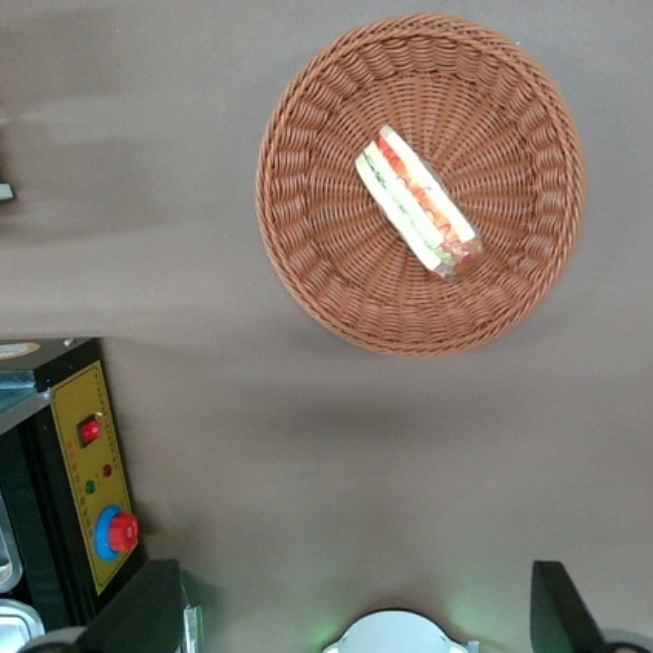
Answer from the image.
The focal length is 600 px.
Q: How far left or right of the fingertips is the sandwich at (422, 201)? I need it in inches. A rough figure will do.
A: right by 1 in
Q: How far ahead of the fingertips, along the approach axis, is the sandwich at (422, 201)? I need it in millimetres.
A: 360 mm
